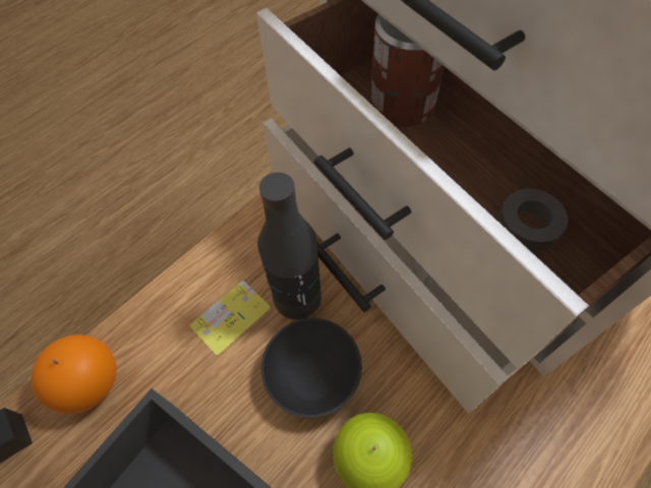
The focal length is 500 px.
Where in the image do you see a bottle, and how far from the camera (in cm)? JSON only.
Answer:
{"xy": [288, 250], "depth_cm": 47.4}

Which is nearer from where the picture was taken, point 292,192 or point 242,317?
point 292,192

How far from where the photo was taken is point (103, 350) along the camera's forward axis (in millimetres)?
540

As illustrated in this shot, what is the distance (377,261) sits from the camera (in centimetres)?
51.6

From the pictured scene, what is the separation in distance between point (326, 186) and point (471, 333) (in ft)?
0.784

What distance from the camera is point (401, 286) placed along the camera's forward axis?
498mm

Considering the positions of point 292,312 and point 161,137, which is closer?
point 292,312

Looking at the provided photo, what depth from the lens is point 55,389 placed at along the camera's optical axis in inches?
19.80

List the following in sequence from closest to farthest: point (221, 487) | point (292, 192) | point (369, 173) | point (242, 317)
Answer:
point (292, 192) → point (369, 173) → point (221, 487) → point (242, 317)

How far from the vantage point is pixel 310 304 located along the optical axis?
22.99 inches

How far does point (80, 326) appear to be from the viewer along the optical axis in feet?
4.975

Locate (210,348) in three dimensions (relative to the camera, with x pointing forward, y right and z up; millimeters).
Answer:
(592, -137, -124)

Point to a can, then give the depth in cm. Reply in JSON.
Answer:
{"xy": [403, 77], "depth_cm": 49.0}

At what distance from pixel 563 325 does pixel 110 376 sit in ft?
1.474

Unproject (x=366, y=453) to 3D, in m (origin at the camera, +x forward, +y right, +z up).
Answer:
(0.464, 0.038, -0.195)

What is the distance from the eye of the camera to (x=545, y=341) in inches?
14.12

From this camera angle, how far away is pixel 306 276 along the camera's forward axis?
1.700 ft

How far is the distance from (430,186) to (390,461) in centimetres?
26.0

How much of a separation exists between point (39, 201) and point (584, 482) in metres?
1.824

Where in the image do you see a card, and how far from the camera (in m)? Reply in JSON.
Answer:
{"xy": [230, 317], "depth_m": 0.611}
